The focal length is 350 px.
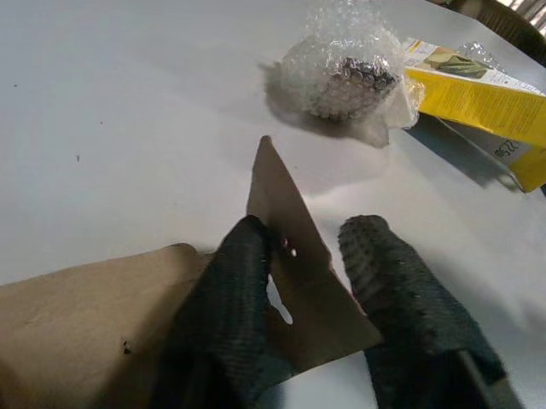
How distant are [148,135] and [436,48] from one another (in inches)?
10.93

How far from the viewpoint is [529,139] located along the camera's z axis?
0.817ft

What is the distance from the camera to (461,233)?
0.225 meters

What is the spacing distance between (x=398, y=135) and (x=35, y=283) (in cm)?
25.7

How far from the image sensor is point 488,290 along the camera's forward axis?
198mm

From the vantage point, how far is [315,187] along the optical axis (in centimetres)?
19.6

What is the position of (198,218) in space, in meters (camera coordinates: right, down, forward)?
(-0.033, 0.006, 0.149)

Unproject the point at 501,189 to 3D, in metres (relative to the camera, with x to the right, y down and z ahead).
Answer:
(0.191, -0.012, 0.290)

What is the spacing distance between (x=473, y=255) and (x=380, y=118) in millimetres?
107

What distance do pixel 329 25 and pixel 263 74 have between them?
6.4 cm

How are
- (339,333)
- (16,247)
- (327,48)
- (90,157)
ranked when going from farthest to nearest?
(327,48) → (90,157) → (16,247) → (339,333)

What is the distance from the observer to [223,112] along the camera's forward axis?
0.679ft

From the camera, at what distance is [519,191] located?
0.992 feet

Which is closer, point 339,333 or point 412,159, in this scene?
point 339,333

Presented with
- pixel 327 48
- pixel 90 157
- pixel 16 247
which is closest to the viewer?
pixel 16 247

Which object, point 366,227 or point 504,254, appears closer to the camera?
point 366,227

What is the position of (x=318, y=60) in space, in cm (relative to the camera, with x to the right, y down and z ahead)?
(2.6, -8.5, 20.5)

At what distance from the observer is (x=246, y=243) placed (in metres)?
0.085

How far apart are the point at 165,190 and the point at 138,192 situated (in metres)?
0.012

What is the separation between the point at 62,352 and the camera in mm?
94

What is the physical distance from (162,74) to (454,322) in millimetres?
203

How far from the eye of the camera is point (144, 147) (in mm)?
165

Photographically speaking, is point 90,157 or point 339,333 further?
point 90,157
